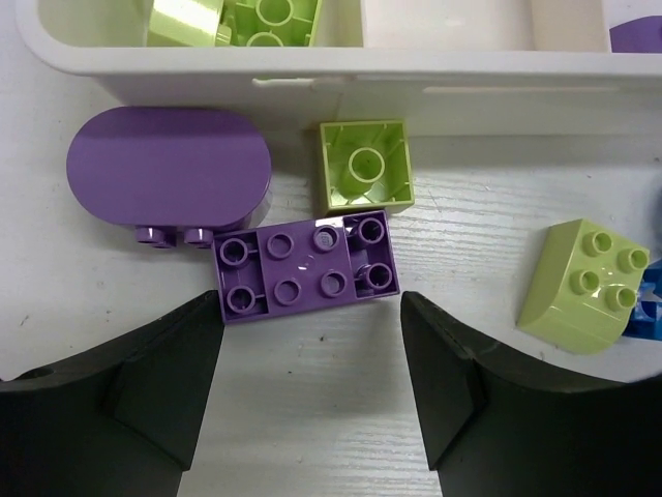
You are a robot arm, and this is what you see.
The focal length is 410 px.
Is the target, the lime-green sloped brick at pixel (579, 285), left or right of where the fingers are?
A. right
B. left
A. right

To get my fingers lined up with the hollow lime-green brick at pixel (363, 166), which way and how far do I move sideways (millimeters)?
right by 17 millimeters

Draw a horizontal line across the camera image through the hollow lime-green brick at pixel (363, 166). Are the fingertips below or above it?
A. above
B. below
B. below

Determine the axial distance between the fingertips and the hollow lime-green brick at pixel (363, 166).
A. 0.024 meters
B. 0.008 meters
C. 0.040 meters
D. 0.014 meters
C. 0.040 meters

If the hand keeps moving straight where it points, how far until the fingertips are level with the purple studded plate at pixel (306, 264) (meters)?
0.005 meters

